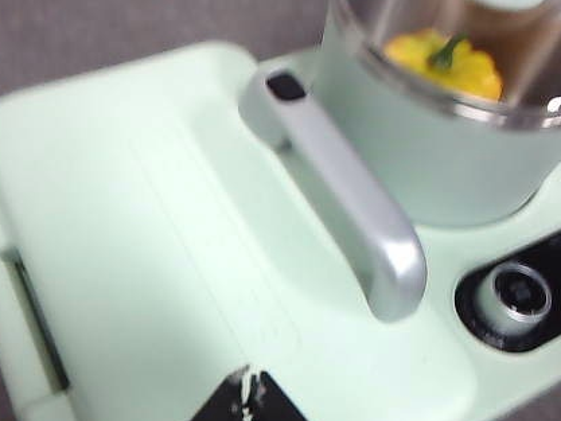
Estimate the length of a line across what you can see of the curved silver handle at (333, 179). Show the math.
True size ≈ 13.6 cm
Opposite edges: (260, 71), (417, 304)
Size in pixels = √((417 − 260)² + (304 − 71)²) = 281 px
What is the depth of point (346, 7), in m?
0.303
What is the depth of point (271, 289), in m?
0.283
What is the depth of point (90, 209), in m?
0.298
